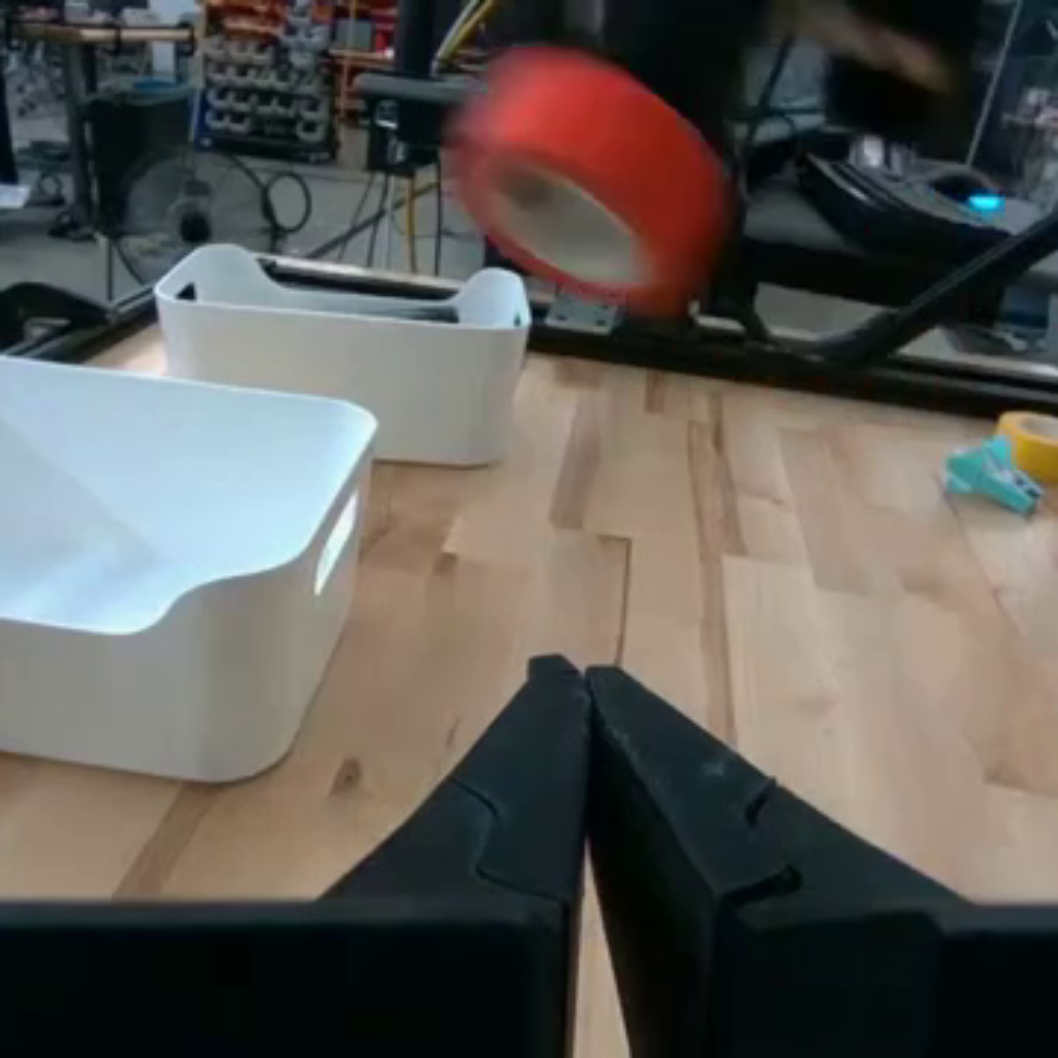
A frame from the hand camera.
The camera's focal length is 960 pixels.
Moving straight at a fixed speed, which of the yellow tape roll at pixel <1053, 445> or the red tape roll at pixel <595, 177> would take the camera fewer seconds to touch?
the red tape roll
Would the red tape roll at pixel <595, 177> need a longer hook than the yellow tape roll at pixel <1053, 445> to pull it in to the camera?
no
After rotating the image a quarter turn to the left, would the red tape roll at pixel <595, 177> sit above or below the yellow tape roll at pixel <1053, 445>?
below
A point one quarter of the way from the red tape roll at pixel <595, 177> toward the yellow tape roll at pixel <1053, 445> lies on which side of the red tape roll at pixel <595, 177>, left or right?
right
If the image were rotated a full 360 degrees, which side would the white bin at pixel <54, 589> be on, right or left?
left
